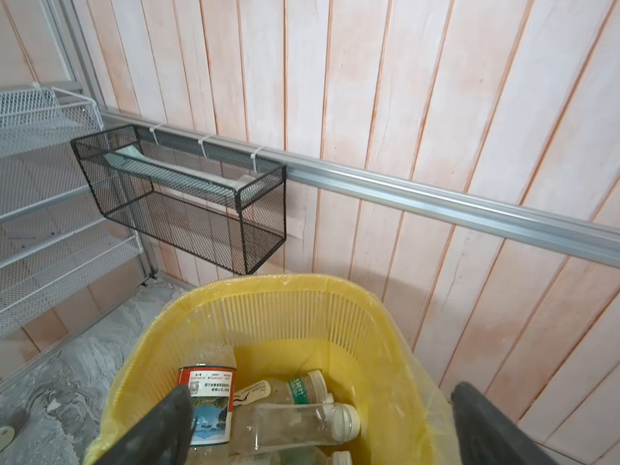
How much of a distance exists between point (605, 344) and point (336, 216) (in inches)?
16.58

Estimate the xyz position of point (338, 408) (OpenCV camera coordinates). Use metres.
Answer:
(0.039, 0.222, 0.379)

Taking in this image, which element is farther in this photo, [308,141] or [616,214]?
[308,141]

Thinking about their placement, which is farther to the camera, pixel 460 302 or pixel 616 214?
pixel 460 302

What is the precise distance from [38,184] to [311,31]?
560mm

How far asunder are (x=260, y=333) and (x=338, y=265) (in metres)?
0.21

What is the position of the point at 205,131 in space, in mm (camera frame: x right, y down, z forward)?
(-191, -174, 533)

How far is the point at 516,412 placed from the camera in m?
0.49

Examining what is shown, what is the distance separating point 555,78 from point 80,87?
75.1cm

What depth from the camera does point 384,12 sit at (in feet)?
1.10

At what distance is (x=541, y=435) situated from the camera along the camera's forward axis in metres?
0.48

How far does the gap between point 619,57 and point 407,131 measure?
0.20m

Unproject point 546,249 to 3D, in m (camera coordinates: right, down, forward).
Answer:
(0.314, 0.021, 0.364)

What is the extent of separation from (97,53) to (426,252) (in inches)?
26.62

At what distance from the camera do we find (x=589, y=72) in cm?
27.7

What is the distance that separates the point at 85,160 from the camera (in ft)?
1.58

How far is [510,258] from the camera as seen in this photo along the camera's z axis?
15.31 inches

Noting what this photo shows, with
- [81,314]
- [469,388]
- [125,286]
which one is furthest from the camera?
[125,286]

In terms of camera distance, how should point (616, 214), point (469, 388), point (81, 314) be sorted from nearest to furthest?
point (469, 388) → point (616, 214) → point (81, 314)

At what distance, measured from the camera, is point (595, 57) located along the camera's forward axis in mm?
272

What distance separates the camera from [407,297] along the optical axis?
1.628 ft

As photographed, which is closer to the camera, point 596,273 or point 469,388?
point 469,388

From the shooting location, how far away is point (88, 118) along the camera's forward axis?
0.50 meters
